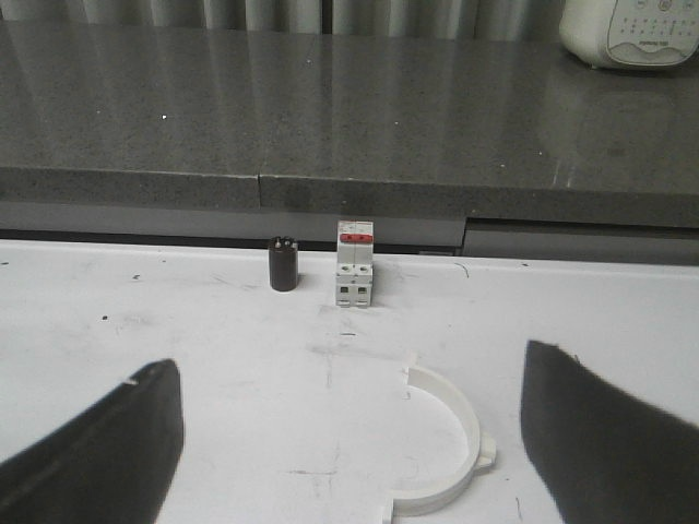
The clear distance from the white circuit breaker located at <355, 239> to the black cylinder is 41 mm.
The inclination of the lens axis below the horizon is 36°.
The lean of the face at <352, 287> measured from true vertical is 2°.
